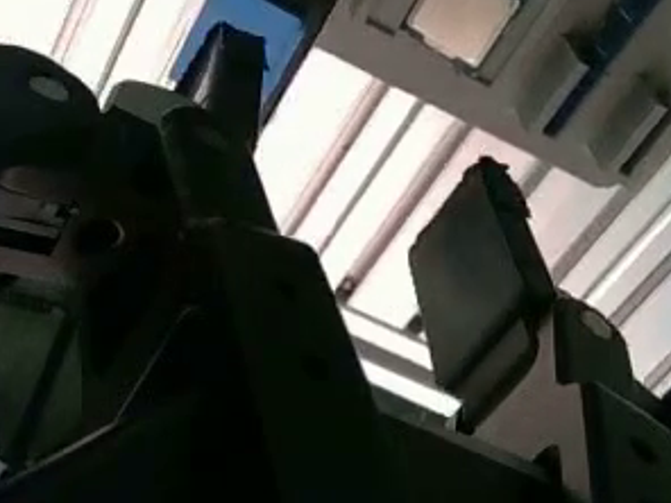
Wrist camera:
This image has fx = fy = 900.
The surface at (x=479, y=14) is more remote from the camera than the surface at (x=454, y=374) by 8 in.
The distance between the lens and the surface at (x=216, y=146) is 4 in.
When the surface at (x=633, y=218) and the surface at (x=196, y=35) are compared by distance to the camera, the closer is the surface at (x=196, y=35).
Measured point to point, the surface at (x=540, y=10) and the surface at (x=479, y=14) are 1 in apart.
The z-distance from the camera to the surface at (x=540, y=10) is 13 in.
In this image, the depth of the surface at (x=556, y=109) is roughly 13 in.
